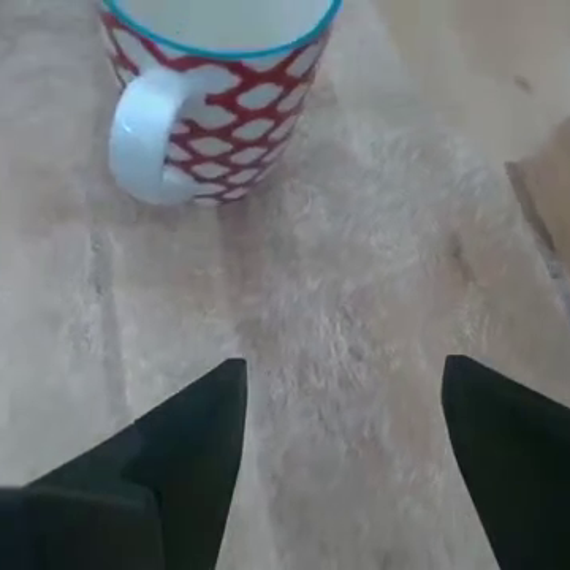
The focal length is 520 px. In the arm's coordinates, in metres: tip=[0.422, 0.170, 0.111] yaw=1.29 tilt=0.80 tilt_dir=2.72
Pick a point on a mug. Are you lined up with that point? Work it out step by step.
Mug: pixel (214, 72)
Going straight down, the gripper lands at: (281, 447)
Gap right in the picture ≈ -0.034 m
Gap up in the picture ≈ 0.100 m
Picture right, in the arm's axes = (cos(yaw), sin(yaw)) = (cos(1.29), sin(1.29)) = (0.277, 0.961)
Picture up, in the arm's axes = (-sin(yaw), cos(yaw)) = (-0.961, 0.277)
Move = gap right * picture right + gap up * picture up = -0.034 * (0.277, 0.961) + 0.100 * (-0.961, 0.277) = (-0.106, -0.005) m
Target = tip + move = (0.422, 0.170) + (-0.106, -0.005) = (0.316, 0.165) m
Distance to move = sqrt((-0.106)^2 + (-0.005)^2) = 0.106 m
Lined up (within 0.02 m)? 0.106 >= 0.02, so no
